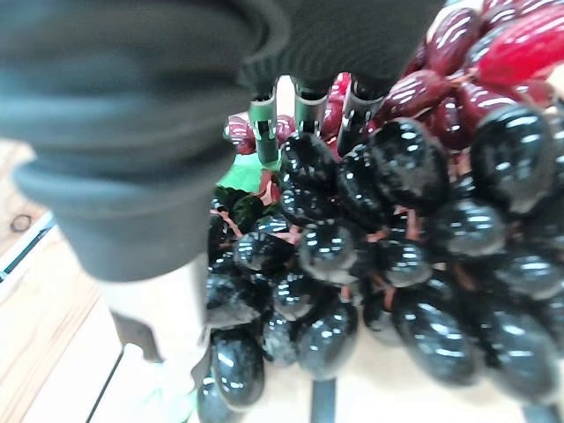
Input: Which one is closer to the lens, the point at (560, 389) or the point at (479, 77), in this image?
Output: the point at (560, 389)
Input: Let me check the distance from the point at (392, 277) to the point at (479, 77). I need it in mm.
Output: 101 mm
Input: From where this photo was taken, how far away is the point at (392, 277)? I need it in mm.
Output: 90 mm
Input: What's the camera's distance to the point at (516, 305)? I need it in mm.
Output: 82 mm
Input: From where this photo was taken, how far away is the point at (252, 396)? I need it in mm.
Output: 105 mm
